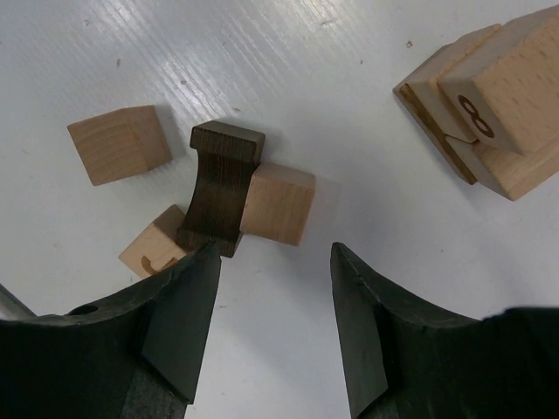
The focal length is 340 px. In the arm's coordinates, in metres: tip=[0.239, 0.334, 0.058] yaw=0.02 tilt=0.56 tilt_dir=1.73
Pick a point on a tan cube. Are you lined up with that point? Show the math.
Tan cube: pixel (278, 202)
Going straight down, the gripper lands at: (278, 236)
Offset right in the picture ≈ 0.000 m
Offset up in the picture ≈ 0.017 m
Picture right, in the arm's axes = (cos(yaw), sin(yaw)) = (cos(0.02), sin(0.02)) = (1.000, 0.020)
Picture up, in the arm's axes = (-sin(yaw), cos(yaw)) = (-0.020, 1.000)
Move = offset right × picture right + offset up × picture up = 0.000 × (1.000, 0.020) + 0.017 × (-0.020, 1.000) = (0.000, 0.017) m
Goal = tip + move = (0.239, 0.334) + (0.000, 0.017) = (0.239, 0.351) m
Length of the move = √(0.000² + 0.017²) = 0.017 m
Lined up (within 0.02 m)? 0.017 < 0.02, so yes
